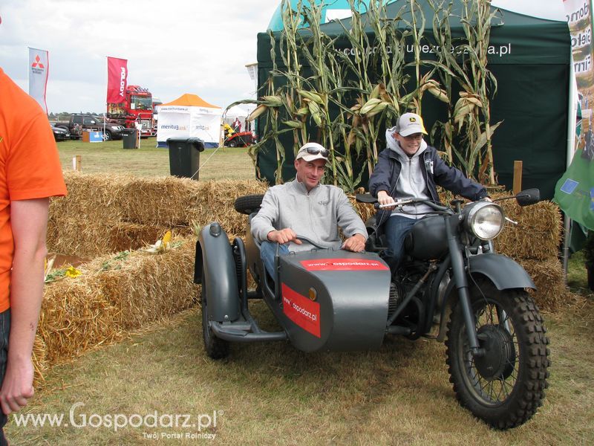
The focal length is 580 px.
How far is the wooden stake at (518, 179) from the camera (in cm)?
530.9
